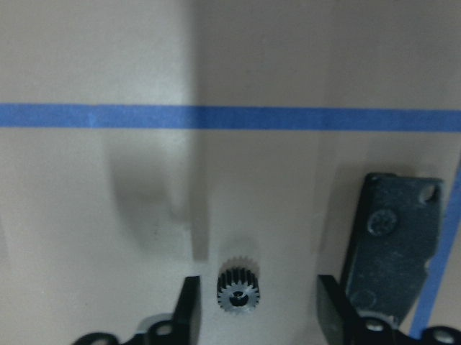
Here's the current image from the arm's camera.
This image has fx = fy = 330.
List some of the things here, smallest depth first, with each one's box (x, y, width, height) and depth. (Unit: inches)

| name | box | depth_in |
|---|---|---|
| blue tape | [0, 104, 461, 28] | 6.0 |
| small metal gear | [218, 267, 42, 46] | 7.2 |
| blue tape | [410, 162, 51, 177] | 7.2 |

